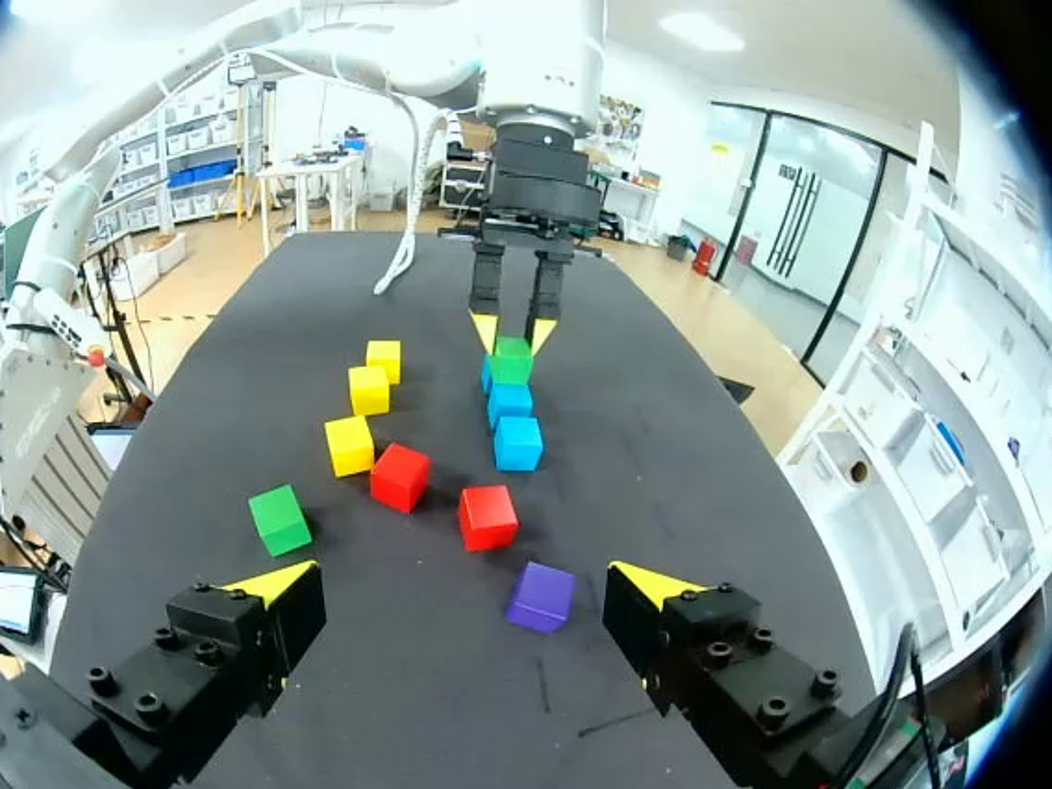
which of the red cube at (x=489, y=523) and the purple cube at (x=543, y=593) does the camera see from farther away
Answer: the red cube
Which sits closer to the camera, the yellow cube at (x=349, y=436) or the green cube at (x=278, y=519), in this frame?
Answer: the green cube
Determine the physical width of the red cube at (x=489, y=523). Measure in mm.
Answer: 33 mm
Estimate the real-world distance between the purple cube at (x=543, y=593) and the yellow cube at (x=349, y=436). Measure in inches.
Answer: 6.5 in
